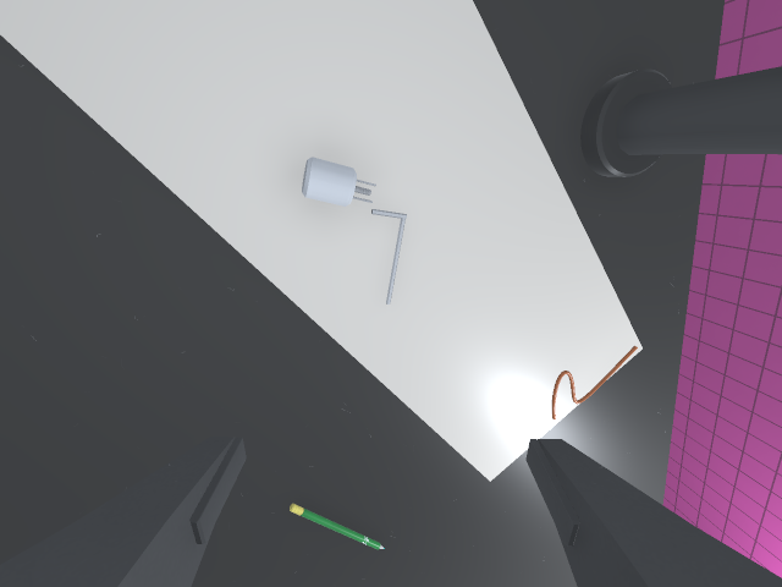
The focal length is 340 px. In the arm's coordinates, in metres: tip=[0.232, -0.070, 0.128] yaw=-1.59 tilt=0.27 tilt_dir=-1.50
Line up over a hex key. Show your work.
Hex key: at (397, 246)
Spot straight below the gripper: (318, 254)
Offset right in the picture ~ 0.069 m
Offset up in the picture ~ 0.004 m
Picture right, in the arm's axes = (cos(yaw), sin(yaw)) = (cos(-1.59), sin(-1.59)) = (-0.019, -1.000)
Picture up, in the arm's axes = (-sin(yaw), cos(yaw)) = (1.000, -0.019)
Move = offset right * picture right + offset up * picture up = 0.069 * (-0.019, -1.000) + 0.004 * (1.000, -0.019) = (0.003, -0.069) m
Goal = tip + move = (0.232, -0.070) + (0.003, -0.069) = (0.235, -0.139) m
Distance to move = sqrt(0.003**2 + (-0.069)**2) = 0.069 m
Lined up already (within 0.02 m)? 0.069 >= 0.02, so no
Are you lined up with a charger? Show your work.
Charger: at (331, 182)
Spot straight below the gripper: (318, 254)
Offset right in the picture ~ 0.010 m
Offset up in the picture ~ 0.059 m
Picture right, in the arm's axes = (cos(yaw), sin(yaw)) = (cos(-1.59), sin(-1.59)) = (-0.019, -1.000)
Picture up, in the arm's axes = (-sin(yaw), cos(yaw)) = (1.000, -0.019)
Move = offset right * picture right + offset up * picture up = 0.010 * (-0.019, -1.000) + 0.059 * (1.000, -0.019) = (0.059, -0.011) m
Goal = tip + move = (0.232, -0.070) + (0.059, -0.011) = (0.291, -0.081) m
Distance to move = sqrt(0.059**2 + (-0.011)**2) = 0.060 m
Lined up (within 0.02 m)? 0.060 >= 0.02, so no
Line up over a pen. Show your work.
Pen: at (335, 526)
Spot straight below the gripper: (318, 254)
Offset right in the picture ~ -0.001 m
Offset up in the picture ~ -0.318 m
Picture right, in the arm's axes = (cos(yaw), sin(yaw)) = (cos(-1.59), sin(-1.59)) = (-0.019, -1.000)
Picture up, in the arm's axes = (-sin(yaw), cos(yaw)) = (1.000, -0.019)
Move = offset right * picture right + offset up * picture up = -0.001 * (-0.019, -1.000) + (-0.318) * (1.000, -0.019) = (-0.318, 0.007) m
Goal = tip + move = (0.232, -0.070) + (-0.318, 0.007) = (-0.086, -0.063) m
Distance to move = sqrt((-0.318)**2 + 0.007**2) = 0.318 m
Lined up already (within 0.02 m)? 0.318 >= 0.02, so no
